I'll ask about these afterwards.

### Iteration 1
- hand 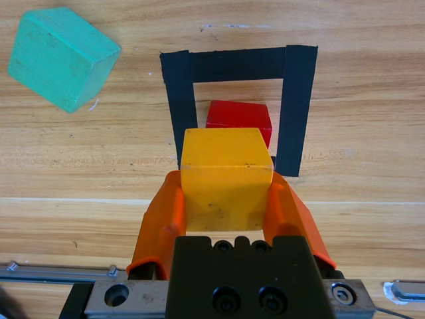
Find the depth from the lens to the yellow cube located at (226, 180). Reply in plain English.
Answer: Depth: 0.119 m.
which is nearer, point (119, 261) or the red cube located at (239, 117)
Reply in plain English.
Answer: It looks like the red cube located at (239, 117) is nearer.
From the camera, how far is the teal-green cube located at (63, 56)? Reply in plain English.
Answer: 0.140 m or so.

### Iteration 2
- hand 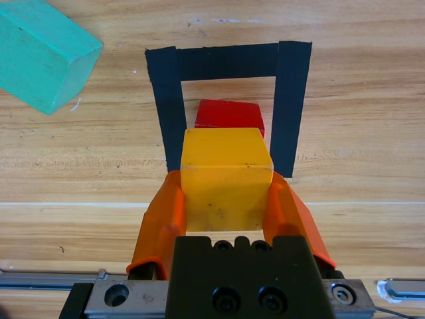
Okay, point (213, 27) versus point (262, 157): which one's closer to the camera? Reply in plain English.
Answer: Point (262, 157) is closest.

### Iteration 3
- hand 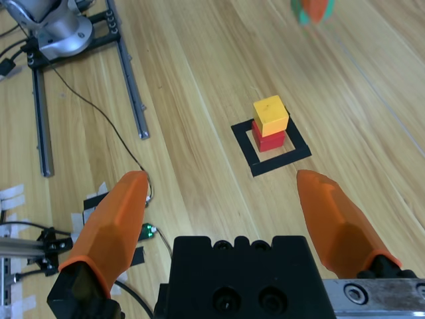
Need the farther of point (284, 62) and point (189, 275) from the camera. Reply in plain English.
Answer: Farther: point (284, 62)
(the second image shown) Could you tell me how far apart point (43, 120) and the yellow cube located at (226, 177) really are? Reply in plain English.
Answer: 0.161 m
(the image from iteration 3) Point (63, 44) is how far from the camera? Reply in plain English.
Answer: 0.516 m or so.
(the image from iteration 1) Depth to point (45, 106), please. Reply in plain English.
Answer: Depth: 0.204 m.
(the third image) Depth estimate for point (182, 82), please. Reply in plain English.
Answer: 0.508 m, roughly.
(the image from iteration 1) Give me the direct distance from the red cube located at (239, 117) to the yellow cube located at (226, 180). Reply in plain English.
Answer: I get 0.063 m.
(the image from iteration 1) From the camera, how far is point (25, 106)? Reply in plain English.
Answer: Roughly 0.205 m from the viewpoint.
